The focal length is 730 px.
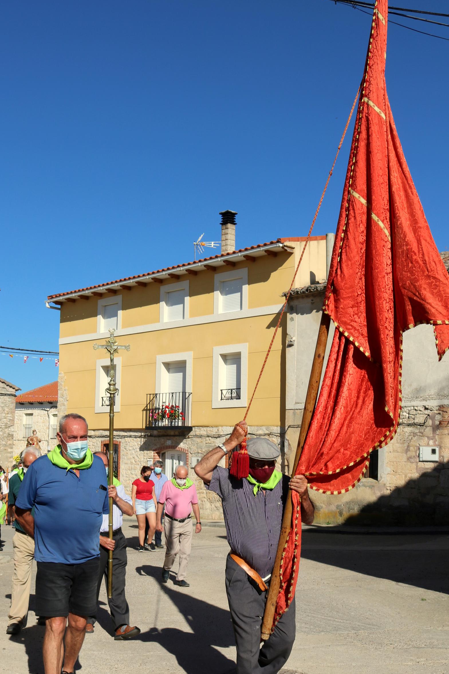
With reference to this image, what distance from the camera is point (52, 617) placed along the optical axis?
4.62 metres

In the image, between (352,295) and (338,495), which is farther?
(338,495)

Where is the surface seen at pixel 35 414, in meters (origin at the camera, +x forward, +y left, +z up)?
(45.47, 11.94, -4.90)

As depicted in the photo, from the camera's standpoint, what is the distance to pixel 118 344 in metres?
27.7

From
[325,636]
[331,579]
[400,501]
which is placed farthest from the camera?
[400,501]

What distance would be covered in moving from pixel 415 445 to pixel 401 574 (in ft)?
28.4

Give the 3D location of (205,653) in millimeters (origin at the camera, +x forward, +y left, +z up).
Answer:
(6231, 165, -2769)

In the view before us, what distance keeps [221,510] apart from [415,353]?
8527 millimetres

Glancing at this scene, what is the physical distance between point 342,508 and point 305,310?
238 inches

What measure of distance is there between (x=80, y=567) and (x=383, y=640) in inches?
137

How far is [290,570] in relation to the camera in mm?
4630

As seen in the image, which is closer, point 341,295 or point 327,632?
point 341,295

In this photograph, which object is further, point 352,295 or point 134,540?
point 134,540

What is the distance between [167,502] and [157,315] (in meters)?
17.0

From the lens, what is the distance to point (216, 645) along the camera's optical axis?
21.5 ft

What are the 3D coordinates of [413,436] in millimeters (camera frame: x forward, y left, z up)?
(19300, -4998, -2654)

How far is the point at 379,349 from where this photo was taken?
476cm

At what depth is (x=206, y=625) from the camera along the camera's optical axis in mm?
7363

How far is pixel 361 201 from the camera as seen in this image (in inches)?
198

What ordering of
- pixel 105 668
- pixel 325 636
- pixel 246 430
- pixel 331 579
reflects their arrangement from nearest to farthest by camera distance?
pixel 246 430 < pixel 105 668 < pixel 325 636 < pixel 331 579

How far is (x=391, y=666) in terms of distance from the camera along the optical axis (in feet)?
19.5

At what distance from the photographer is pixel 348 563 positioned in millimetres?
12355

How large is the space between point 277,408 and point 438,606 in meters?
14.2
